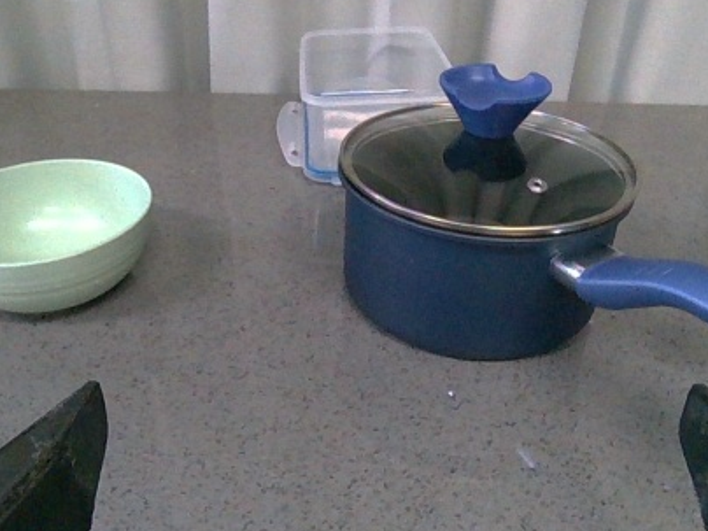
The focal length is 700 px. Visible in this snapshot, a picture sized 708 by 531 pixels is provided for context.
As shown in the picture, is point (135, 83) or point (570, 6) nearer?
point (570, 6)

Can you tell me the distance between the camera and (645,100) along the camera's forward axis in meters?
0.786

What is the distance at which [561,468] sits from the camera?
33.6cm

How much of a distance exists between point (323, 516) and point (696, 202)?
431 mm

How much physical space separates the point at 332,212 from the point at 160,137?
224 millimetres

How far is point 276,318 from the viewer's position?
42.9cm

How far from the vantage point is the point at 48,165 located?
47.5cm

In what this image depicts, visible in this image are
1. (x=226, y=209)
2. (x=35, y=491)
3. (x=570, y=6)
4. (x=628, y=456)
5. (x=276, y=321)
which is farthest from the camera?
(x=570, y=6)

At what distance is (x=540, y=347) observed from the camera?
40.0cm

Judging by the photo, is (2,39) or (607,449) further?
(2,39)

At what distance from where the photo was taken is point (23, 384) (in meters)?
0.371

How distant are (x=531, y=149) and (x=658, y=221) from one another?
181 mm

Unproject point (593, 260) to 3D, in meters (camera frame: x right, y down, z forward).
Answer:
(0.120, -0.003, 0.356)

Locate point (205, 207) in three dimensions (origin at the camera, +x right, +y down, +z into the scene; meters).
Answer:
(-0.117, -0.046, 0.546)

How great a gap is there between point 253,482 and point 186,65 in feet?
1.912

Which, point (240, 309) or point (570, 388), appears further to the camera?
point (240, 309)

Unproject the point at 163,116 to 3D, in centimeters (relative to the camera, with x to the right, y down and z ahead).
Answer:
(-19.7, -15.5, 71.1)

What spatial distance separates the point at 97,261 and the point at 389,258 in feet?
0.549

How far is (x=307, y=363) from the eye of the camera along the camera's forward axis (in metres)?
0.394

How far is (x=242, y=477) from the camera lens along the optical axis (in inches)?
12.76

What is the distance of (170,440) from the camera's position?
0.342m

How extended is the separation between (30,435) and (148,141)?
24.02 inches

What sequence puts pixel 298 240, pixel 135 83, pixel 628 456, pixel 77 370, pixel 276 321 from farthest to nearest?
pixel 135 83 > pixel 298 240 > pixel 276 321 > pixel 77 370 > pixel 628 456
